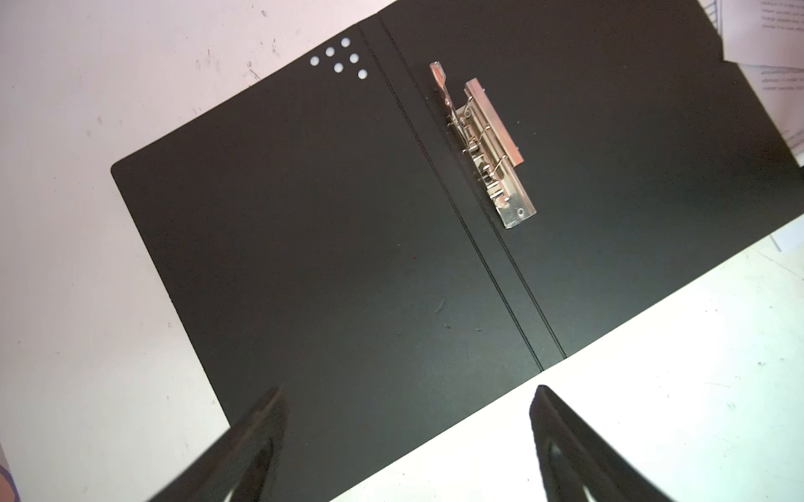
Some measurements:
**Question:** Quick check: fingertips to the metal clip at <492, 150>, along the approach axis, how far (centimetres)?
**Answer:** 16.5cm along the approach axis.

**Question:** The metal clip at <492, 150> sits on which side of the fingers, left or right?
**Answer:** My answer: right.

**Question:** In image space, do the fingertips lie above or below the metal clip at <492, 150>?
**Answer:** The fingertips appear below the metal clip at <492, 150> in the 2D image.

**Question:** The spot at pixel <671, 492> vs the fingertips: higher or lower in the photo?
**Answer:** In the photo, the spot at pixel <671, 492> appears lower than the fingertips.

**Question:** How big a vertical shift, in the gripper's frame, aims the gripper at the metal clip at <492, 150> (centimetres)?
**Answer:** A correction of 5.2cm up.

